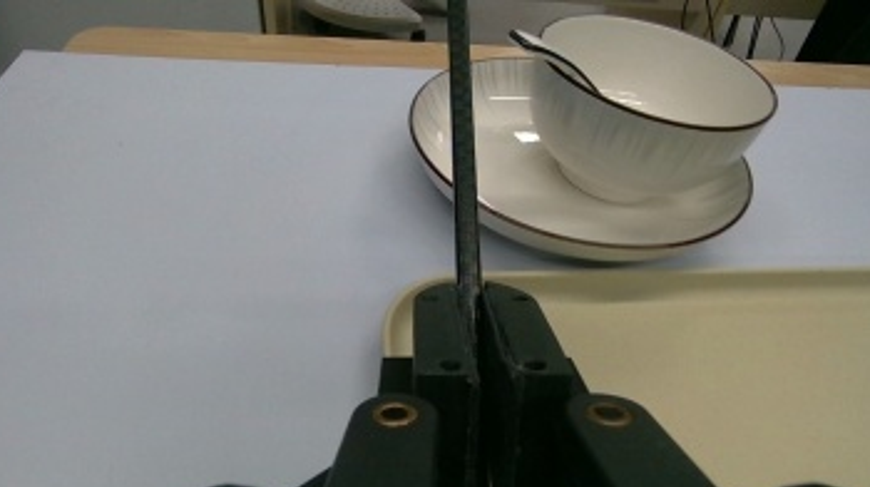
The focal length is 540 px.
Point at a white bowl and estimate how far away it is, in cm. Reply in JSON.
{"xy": [645, 142], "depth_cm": 23.0}
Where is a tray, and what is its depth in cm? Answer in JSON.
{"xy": [779, 364], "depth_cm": 23.0}
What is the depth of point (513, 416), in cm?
7.5
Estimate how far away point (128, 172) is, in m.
0.279
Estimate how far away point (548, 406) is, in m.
0.074
